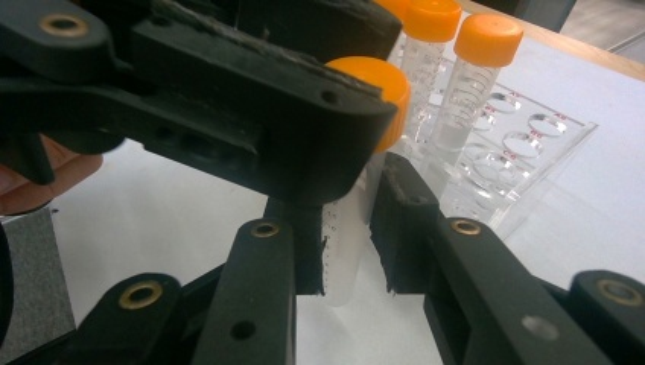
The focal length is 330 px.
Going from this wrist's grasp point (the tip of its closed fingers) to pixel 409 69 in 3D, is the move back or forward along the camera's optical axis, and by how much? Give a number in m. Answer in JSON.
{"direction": "forward", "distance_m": 0.029}

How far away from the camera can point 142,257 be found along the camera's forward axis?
0.185 meters

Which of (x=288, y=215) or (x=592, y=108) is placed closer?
(x=288, y=215)

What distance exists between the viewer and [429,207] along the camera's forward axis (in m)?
0.073

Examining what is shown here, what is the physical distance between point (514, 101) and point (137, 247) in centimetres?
22.4

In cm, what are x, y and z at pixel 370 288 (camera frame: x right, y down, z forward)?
(2.6, 5.7, 17.6)

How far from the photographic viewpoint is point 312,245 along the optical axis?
3.06 inches

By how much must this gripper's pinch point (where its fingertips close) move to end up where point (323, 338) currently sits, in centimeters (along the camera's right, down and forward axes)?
(-0.8, 6.9, 4.6)

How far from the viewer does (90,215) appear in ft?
0.669

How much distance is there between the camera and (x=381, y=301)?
172 mm

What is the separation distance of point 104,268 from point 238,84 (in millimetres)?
181

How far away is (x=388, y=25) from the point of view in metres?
0.083

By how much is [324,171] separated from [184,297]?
0.117ft

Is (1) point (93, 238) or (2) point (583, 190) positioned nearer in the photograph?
(1) point (93, 238)

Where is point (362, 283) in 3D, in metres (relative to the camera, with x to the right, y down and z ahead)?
(0.022, 0.055, 0.178)

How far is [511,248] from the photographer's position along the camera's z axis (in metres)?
0.195

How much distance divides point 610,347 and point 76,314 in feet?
0.673

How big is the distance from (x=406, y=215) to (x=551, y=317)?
0.032m

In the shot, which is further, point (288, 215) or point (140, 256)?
point (140, 256)

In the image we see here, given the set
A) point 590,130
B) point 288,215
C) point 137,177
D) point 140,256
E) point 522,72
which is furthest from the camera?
point 522,72

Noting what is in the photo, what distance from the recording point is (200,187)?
22.1cm

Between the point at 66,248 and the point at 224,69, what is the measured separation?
7.90 inches

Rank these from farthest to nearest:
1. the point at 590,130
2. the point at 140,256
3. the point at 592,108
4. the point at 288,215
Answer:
the point at 592,108 → the point at 140,256 → the point at 590,130 → the point at 288,215

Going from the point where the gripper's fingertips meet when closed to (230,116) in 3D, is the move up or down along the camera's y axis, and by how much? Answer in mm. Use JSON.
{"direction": "up", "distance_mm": 17}

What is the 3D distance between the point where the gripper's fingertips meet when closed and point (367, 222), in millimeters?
21

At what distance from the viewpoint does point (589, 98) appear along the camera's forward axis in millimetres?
306

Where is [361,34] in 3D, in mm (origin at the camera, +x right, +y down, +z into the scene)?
(10, -37, 82)
